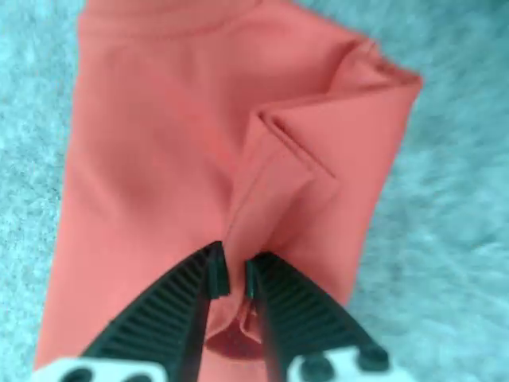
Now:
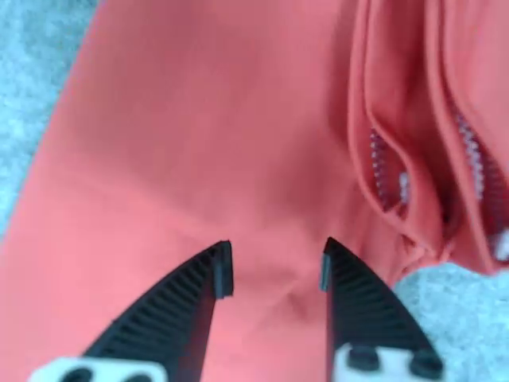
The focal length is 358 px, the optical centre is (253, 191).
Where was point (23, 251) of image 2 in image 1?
out of view
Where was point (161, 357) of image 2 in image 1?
on the gripper
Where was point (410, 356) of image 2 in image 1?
on the gripper
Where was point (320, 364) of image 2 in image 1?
out of view
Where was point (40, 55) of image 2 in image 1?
[32, 288]
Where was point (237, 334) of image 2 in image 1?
out of view
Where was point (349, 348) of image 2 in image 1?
on the gripper
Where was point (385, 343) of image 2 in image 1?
on the gripper
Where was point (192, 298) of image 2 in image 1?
on the gripper
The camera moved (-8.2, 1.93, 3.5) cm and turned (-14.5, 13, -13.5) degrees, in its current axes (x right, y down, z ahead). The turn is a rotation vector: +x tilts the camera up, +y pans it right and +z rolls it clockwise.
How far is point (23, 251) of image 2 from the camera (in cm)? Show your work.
In image 1: out of view, so can't triangulate
Depth by eye ≈ 14.9 cm
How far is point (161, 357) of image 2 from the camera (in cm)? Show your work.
In image 1: it moves with the camera, so can't triangulate
Depth by eye ≈ 8.1 cm
